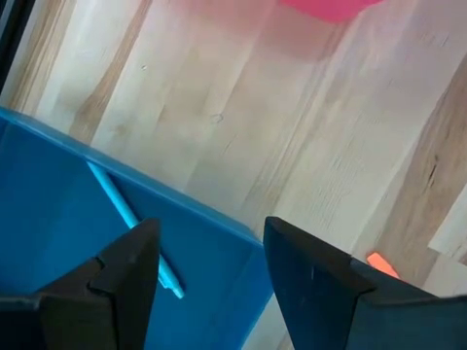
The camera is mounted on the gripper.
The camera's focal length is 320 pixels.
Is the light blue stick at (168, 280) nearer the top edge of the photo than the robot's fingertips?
no
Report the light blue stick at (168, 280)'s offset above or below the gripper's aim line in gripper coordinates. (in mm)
106 mm down
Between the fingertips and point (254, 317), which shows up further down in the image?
point (254, 317)
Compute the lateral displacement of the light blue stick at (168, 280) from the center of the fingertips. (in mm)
26 mm left
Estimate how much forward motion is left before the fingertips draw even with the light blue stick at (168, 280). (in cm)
11.1 cm
